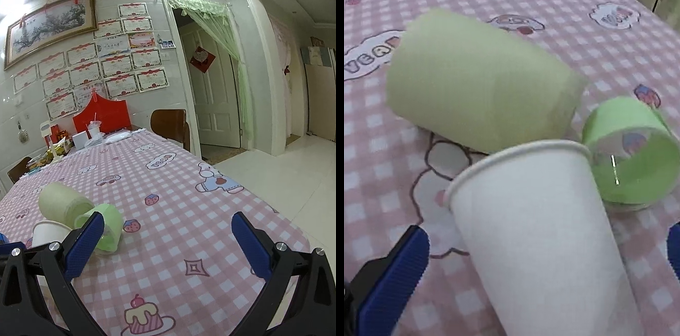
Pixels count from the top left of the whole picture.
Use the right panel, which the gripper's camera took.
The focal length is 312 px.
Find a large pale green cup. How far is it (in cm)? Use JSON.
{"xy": [479, 81], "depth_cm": 15.6}
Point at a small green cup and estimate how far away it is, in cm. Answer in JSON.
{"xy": [632, 152], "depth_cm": 22.6}
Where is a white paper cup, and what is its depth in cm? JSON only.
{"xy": [544, 253], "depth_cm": 10.7}
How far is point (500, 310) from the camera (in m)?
0.111
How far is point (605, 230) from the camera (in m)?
0.124
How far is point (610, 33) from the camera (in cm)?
34.7
